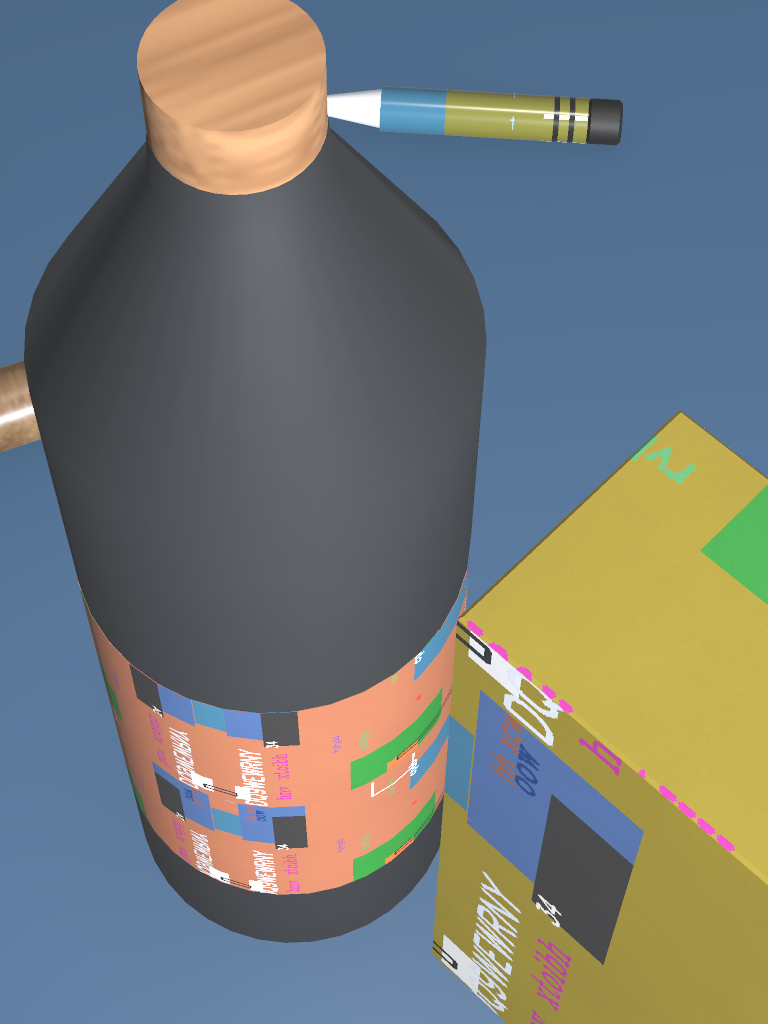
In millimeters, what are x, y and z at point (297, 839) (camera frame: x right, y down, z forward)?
(-21, 79, 521)

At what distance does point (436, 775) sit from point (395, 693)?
8.1 centimetres

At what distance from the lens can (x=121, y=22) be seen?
75.2cm

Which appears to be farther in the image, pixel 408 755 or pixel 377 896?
pixel 377 896

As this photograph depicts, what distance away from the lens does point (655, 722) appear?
39.7cm

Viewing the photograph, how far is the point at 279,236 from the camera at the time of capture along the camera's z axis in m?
0.36

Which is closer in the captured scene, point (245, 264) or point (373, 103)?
point (245, 264)

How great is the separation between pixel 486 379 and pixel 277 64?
34.5 cm

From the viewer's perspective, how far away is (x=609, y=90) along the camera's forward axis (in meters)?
0.74

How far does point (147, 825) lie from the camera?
1.880 ft

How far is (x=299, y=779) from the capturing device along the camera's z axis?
488 mm

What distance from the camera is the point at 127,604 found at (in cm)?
43.1

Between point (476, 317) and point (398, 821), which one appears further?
point (398, 821)

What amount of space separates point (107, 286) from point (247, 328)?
0.03 metres

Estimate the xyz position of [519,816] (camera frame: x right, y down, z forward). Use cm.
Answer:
(2.9, 6.5, 45.8)

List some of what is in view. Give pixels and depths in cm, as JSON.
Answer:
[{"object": "bottle", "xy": [265, 478], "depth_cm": 38.1}]

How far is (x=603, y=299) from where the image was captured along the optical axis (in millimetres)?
696

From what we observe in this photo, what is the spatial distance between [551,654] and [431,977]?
208 mm
